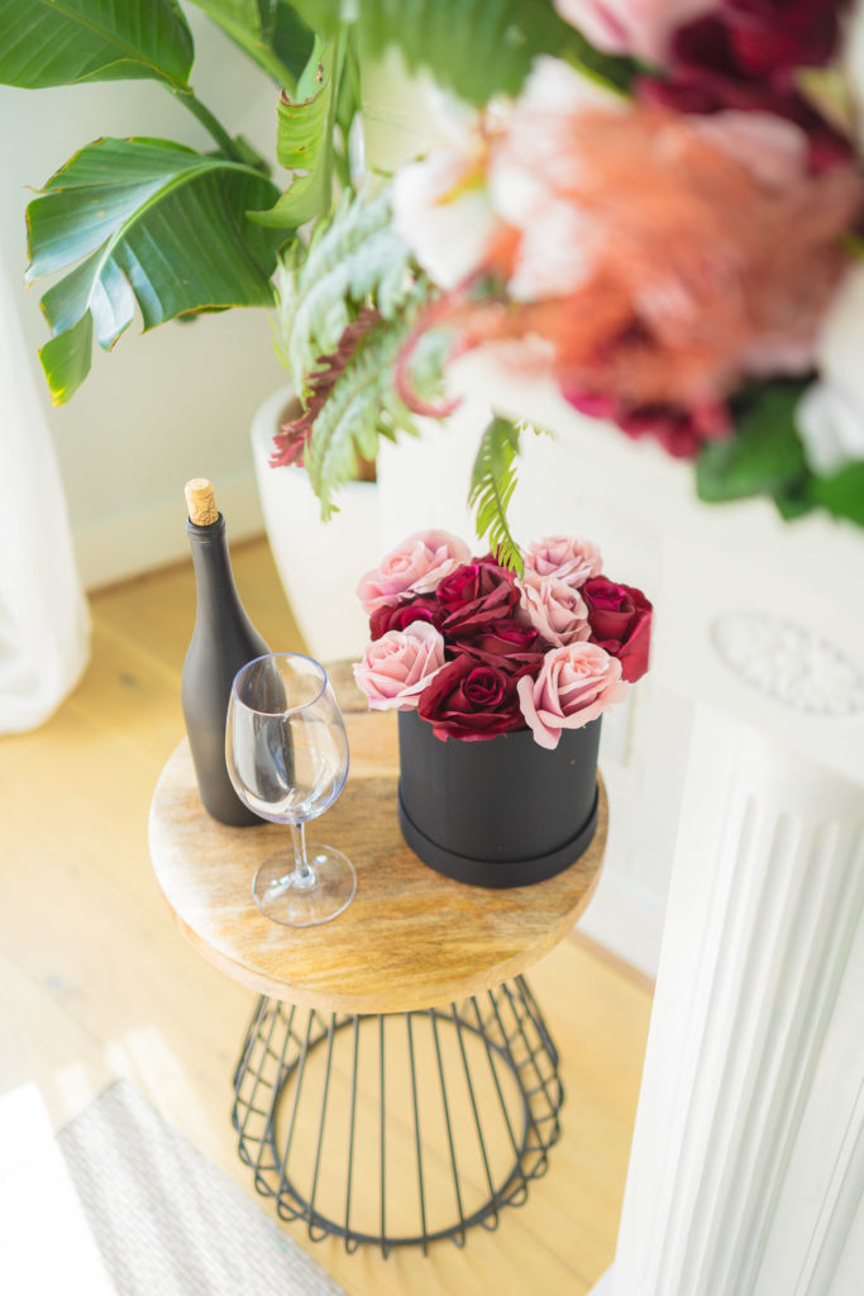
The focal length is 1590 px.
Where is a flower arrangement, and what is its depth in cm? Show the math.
Pixel: (499, 638)
Edges: (370, 630), (647, 646)
Apparent span = sqrt((647 - 370)^2 + (646 - 630)^2) = 277 px
True span ≈ 21.5 cm
Distance = focal length * true span / apparent span = 1590 * 21.5 / 277 = 123.4 cm
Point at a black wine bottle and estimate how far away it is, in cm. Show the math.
Pixel: (214, 656)
Edges: (206, 480), (222, 822)
Apparent span = sqrt((222 - 206)^2 + (822 - 480)^2) = 342 px
True span ≈ 28.4 cm
Distance = focal length * true span / apparent span = 1590 * 28.4 / 342 = 132.0 cm
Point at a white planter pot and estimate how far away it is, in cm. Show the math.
Pixel: (316, 543)
Edges: (270, 398), (353, 657)
Apparent span = sqrt((353 - 270)^2 + (657 - 398)^2) = 272 px
True span ≈ 33.9 cm
Distance = focal length * true span / apparent span = 1590 * 33.9 / 272 = 198.2 cm
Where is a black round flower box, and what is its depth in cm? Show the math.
Pixel: (497, 803)
Edges: (399, 795), (596, 810)
Apparent span = sqrt((596 - 399)^2 + (810 - 795)^2) = 198 px
True span ≈ 15.7 cm
Distance = focal length * true span / apparent span = 1590 * 15.7 / 198 = 126.1 cm
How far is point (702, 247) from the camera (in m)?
0.718
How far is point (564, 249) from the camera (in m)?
0.733
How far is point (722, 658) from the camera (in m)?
0.869
